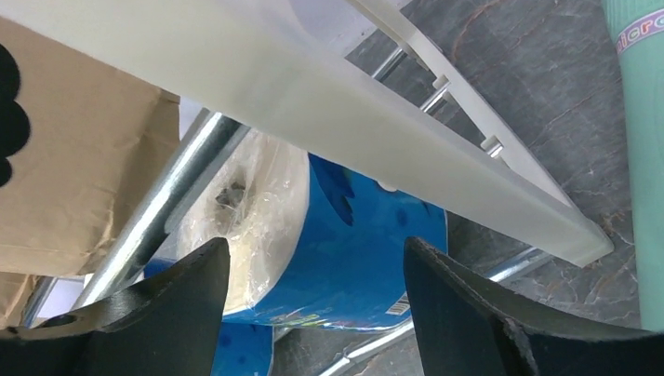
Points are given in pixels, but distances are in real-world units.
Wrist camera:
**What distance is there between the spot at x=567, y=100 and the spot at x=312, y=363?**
Roughly 9.6 inches.

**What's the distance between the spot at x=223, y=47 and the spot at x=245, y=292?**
Roughly 4.7 inches.

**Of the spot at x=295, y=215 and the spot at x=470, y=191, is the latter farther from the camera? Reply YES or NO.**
NO.

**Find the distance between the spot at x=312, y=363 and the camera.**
Roughly 11.8 inches.

